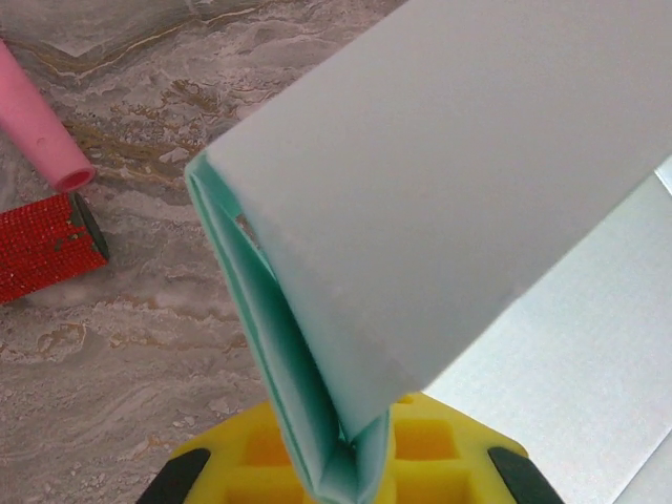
Prompt: What's the z-distance of the pink cylinder at pixel (42, 126) from the camera?
Response: 204 millimeters

Prompt: Does pixel (343, 275) sit beyond the 140 millimeters mark from the camera? Reply YES or NO.
Response: NO

Prompt: Report the depth value at pixel (2, 236).
Response: 175 millimeters

Prompt: Tell me if pixel (427, 81) is beyond 120 millimeters from the camera. Reply YES or NO.
Response: NO

Prompt: As seen in the photo, which lies farther from the camera: pixel (65, 102) or pixel (408, 79)?
Response: pixel (65, 102)

